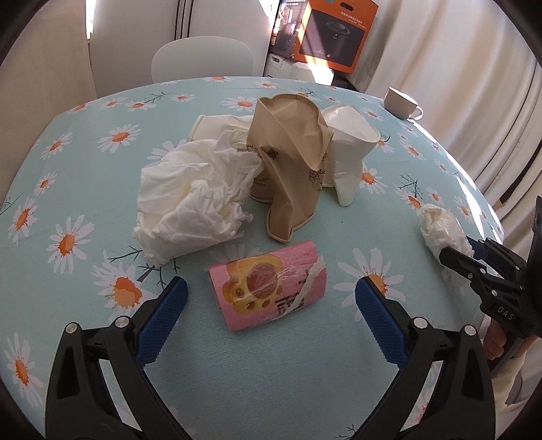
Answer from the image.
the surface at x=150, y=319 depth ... 2.7 inches
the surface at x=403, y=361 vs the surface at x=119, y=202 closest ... the surface at x=403, y=361
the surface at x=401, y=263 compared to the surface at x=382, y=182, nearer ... the surface at x=401, y=263
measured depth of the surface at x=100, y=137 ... 7.3 inches
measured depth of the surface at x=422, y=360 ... 1.7 inches
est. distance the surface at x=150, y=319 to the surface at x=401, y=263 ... 7.5 inches
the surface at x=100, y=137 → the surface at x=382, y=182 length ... 14.3 inches
